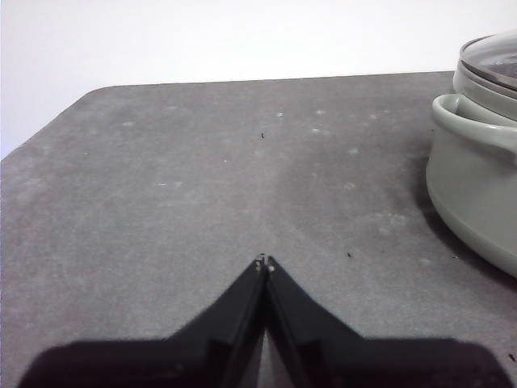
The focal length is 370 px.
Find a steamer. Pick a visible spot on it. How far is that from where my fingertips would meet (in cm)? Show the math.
Where the fingertips would meet: pixel (264, 268), depth ≈ 13.3 cm
Steamer: pixel (477, 194), depth ≈ 26.0 cm
Ahead = object depth - fingertip depth = 26.0 - 13.3 = 12.7 cm
Right of the fingertips ≈ 15.0 cm
Down from the fingertips ≈ -2.7 cm
Distance = √(ahead² + right² + down²) = √(12.7² + 15.0² + (-2.7)²) = 19.8 cm
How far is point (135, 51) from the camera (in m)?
0.72
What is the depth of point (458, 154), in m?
0.27
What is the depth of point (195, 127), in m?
0.55
